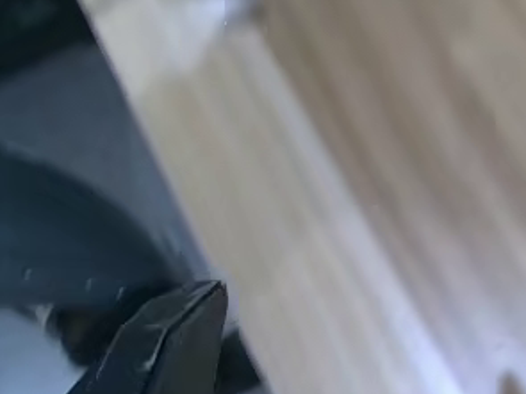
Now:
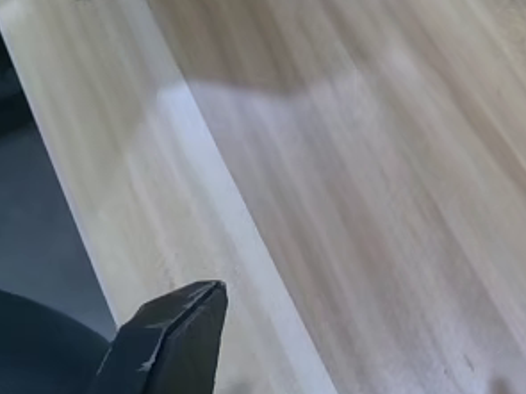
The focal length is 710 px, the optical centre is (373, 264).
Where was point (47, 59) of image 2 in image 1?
out of view
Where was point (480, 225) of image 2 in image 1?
[470, 40]
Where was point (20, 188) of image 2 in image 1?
[49, 115]
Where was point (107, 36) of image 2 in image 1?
out of view
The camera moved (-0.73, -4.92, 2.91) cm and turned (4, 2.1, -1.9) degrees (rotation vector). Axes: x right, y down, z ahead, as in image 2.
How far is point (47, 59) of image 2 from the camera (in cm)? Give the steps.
Same point in image 1: out of view, so can't triangulate
Depth by eye ≈ 25.5 cm
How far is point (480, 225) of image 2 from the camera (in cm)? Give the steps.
Same point in image 1: (470, 40)
Lens distortion: small
With the camera's turn undone = (470, 40) rotated by (-4, -2.1, 1.9) degrees = (448, 97)
Shift in y = 97 - 225 = -128 px
Pixels from centre = 97 - 264 = -167 px
Depth = (focal length · move down - pixels from centre · move ahead) / shift = (710 · (-4.92) - (-167) · 2.91) / (-128) = (-3493.2 - (-485.97)) / (-128) = -3007.23 / (-128) = 23.5 cm
